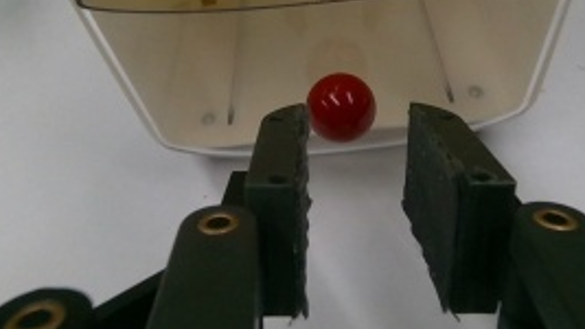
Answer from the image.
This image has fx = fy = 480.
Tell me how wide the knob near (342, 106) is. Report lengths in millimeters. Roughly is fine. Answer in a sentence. The knob near (342, 106) is roughly 14 mm across.
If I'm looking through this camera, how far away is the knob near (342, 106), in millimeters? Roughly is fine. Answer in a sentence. Looking through the camera, the knob near (342, 106) is about 99 mm away.
